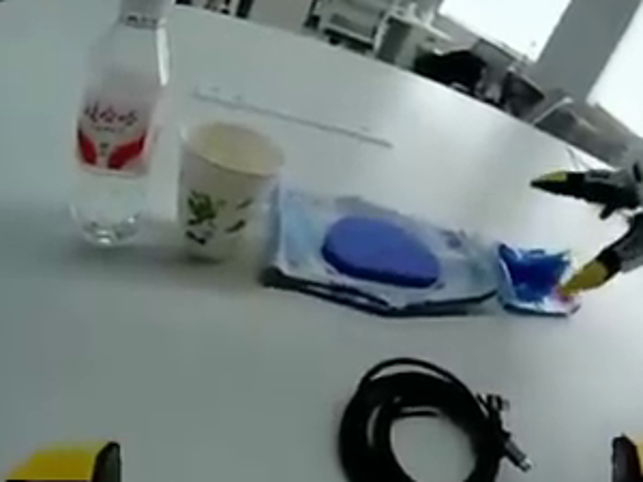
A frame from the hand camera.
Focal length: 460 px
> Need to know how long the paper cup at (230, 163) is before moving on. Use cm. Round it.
10 cm
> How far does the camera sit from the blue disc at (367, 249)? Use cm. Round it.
38 cm
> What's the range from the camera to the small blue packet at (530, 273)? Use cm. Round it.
46 cm
